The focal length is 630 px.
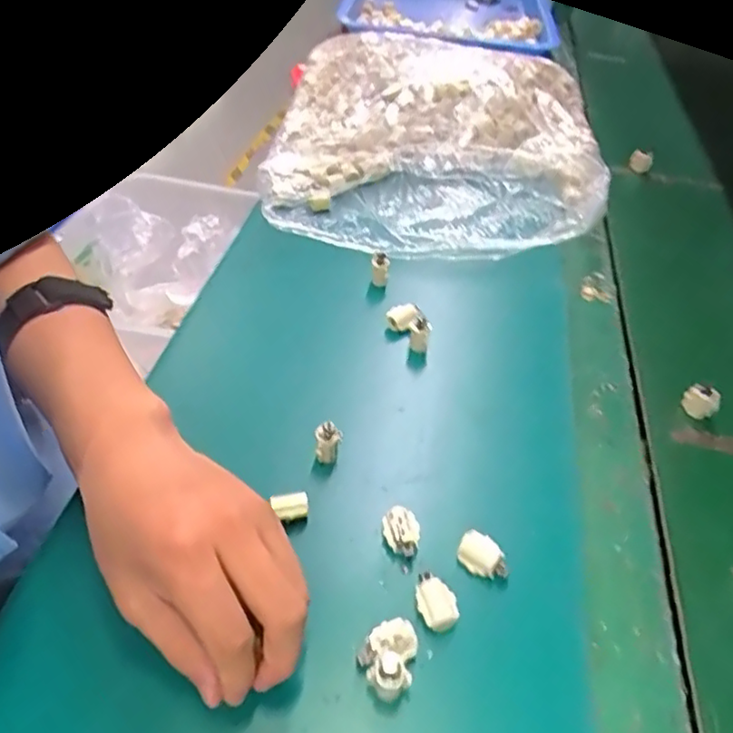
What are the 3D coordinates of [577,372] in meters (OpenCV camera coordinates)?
(0.164, 0.005, 0.487)

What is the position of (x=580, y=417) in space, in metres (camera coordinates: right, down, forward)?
(0.154, 0.037, 0.452)

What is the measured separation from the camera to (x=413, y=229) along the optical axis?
0.612 m

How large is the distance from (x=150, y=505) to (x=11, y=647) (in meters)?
0.121

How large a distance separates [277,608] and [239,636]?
0.062 ft

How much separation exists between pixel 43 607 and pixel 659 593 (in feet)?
1.094

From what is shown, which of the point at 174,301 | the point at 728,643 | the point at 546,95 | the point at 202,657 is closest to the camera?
the point at 202,657

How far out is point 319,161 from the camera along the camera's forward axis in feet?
2.201

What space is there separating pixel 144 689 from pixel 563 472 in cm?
28.6

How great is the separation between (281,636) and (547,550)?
0.177 m

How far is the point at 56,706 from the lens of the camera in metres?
0.308

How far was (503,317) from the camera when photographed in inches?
24.37

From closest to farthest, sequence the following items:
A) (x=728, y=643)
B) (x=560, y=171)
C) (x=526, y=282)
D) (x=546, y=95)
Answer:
(x=728, y=643)
(x=526, y=282)
(x=560, y=171)
(x=546, y=95)

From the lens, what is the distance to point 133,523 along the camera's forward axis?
28.0 centimetres

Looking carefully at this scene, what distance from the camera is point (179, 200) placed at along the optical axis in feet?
4.161

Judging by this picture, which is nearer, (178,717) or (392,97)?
(178,717)

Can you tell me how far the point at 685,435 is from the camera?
45.0 cm

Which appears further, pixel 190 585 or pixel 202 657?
pixel 202 657

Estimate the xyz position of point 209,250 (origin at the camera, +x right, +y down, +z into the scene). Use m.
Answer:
(-0.315, -0.231, 1.250)

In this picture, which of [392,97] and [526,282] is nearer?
[526,282]

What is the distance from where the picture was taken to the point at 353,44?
79.7 cm

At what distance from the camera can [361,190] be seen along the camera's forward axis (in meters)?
0.650

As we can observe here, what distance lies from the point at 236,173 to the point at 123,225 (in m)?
1.086
